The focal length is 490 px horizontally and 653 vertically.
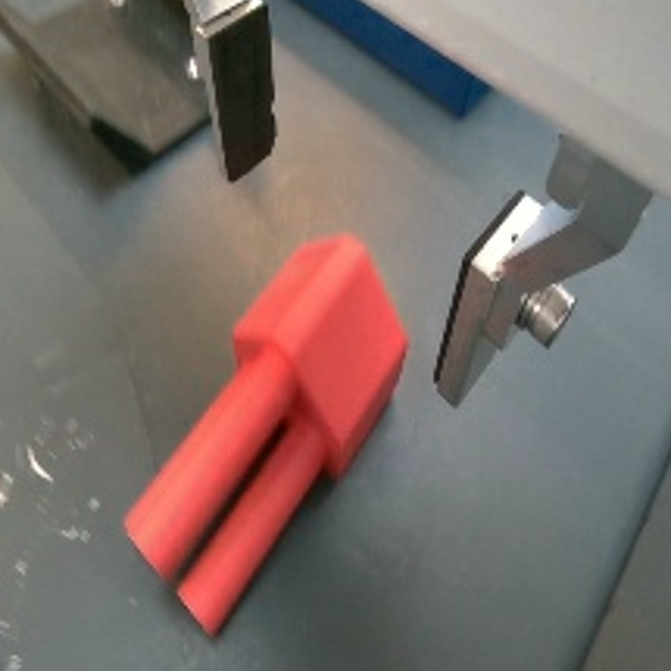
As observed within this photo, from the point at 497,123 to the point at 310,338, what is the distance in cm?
20.0

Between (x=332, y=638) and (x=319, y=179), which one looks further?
(x=319, y=179)

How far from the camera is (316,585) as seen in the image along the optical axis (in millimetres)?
169

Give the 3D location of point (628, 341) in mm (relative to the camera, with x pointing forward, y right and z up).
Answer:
(231, 137, -2)

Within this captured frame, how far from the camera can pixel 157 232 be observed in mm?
232

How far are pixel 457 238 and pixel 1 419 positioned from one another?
0.212 metres

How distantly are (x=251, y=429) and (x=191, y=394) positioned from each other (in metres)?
0.057

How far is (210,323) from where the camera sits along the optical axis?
21.3cm

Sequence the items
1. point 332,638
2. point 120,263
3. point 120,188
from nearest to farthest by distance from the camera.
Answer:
point 332,638
point 120,263
point 120,188

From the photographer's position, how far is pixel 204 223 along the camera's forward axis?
23.8cm

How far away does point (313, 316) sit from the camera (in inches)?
6.20

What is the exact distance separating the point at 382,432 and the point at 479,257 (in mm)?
94

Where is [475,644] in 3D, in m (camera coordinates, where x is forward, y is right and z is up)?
(0.166, 0.048, -0.079)

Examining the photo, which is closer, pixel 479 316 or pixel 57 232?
pixel 479 316

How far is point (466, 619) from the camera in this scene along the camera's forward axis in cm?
16.9

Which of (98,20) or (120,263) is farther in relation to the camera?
(98,20)

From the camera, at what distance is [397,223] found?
25.1 centimetres

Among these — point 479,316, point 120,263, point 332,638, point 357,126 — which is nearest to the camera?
point 479,316

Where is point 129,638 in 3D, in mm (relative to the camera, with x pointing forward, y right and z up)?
(156, -68, -75)

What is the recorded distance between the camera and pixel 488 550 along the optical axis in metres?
0.181

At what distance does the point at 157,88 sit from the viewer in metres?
0.269

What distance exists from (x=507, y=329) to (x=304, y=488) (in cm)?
8.4

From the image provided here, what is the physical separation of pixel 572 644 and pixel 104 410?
0.606 feet
